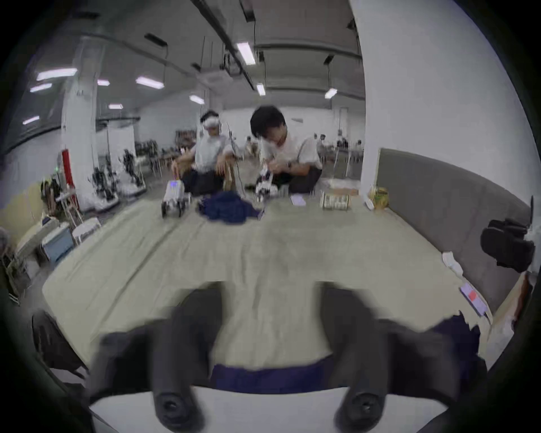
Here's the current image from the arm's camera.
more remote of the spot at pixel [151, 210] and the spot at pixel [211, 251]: the spot at pixel [151, 210]
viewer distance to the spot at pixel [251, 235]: 24.8 in
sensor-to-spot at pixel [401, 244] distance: 20.7 in
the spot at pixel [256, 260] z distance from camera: 19.5 in
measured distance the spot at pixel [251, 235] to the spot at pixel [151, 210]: 30.8 in
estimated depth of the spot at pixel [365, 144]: 51.0 in
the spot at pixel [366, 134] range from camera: 48.9 in
